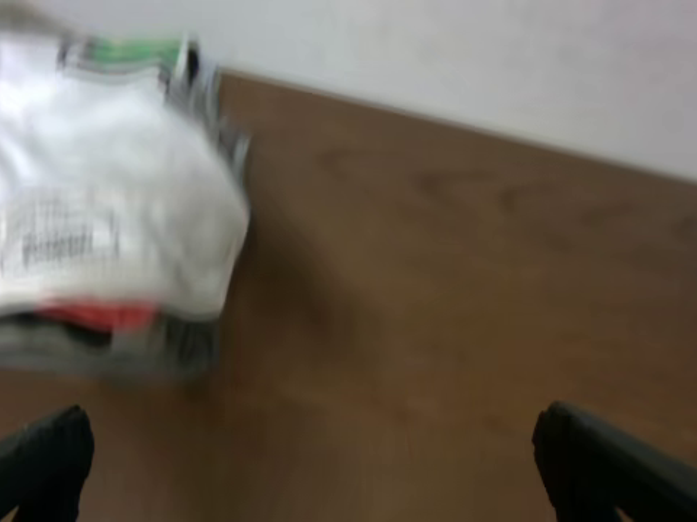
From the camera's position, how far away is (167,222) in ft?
0.888

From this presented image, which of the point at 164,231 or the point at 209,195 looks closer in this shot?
the point at 164,231

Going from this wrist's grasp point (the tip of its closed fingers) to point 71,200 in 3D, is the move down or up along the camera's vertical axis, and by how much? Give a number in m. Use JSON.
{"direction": "up", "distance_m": 0.066}

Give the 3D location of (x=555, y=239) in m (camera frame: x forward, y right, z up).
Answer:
(0.526, 0.223, 0.023)

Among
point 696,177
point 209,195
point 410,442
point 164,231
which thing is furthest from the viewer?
point 696,177

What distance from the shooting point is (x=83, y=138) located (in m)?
0.272

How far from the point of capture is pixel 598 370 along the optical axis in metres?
0.458

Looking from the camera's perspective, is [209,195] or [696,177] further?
[696,177]

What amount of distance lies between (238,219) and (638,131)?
51.7 centimetres

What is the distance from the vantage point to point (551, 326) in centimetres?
46.6

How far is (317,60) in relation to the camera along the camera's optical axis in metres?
0.504

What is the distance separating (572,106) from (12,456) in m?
0.609

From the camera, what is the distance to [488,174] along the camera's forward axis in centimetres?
54.6

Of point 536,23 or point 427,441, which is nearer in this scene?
point 427,441

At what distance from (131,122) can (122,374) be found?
16.7 centimetres

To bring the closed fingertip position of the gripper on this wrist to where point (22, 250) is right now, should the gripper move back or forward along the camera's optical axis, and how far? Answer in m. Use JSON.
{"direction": "forward", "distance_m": 0.136}

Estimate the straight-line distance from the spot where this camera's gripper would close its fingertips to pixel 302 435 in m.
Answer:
0.273

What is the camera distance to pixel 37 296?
239 millimetres

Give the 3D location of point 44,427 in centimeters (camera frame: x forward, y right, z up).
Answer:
(7.6, -5.2, -2.8)

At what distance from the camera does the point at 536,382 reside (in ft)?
1.414

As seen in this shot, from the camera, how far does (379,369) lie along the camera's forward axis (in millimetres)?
393

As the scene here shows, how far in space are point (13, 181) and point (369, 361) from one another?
0.918ft

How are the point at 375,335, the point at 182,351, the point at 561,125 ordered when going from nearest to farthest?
the point at 182,351 → the point at 375,335 → the point at 561,125

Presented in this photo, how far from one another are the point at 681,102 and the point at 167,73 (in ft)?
1.790

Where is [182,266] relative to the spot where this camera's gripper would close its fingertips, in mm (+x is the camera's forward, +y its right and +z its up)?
(180, -92, 31)

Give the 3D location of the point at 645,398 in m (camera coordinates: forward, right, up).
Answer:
(0.458, 0.277, -0.129)

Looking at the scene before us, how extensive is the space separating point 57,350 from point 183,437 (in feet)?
0.339
